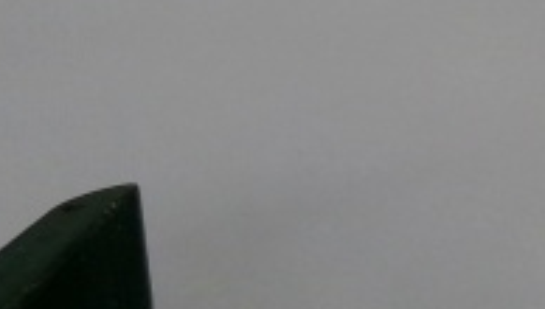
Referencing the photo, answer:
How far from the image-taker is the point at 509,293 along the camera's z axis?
0.595ft

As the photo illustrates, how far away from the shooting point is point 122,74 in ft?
0.845

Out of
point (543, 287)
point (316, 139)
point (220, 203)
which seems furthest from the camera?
point (316, 139)

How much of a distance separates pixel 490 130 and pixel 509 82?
3.7 cm

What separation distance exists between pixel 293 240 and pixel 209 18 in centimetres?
13.4

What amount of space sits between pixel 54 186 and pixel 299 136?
86mm

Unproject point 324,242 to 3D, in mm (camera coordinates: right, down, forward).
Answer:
(17, 29, 196)

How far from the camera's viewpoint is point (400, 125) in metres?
0.238

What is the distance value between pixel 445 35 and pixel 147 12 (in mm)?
140

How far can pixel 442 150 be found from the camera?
229mm

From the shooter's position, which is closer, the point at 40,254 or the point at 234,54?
the point at 40,254

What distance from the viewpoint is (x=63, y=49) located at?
0.269 m

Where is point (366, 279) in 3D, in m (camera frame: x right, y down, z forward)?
(0.029, 0.039, 0.185)

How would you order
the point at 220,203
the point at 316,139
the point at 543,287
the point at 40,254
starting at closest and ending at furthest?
the point at 40,254
the point at 543,287
the point at 220,203
the point at 316,139

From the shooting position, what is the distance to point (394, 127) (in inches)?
9.34

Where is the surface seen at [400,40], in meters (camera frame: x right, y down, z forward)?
(0.060, -0.053, 0.282)

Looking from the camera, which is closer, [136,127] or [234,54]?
[136,127]

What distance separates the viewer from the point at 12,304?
0.066m

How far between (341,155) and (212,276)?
0.069 m

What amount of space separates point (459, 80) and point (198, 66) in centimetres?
11.2

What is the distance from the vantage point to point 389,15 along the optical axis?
0.980 feet

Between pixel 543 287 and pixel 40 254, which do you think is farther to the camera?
pixel 543 287

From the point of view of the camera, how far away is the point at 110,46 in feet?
0.889
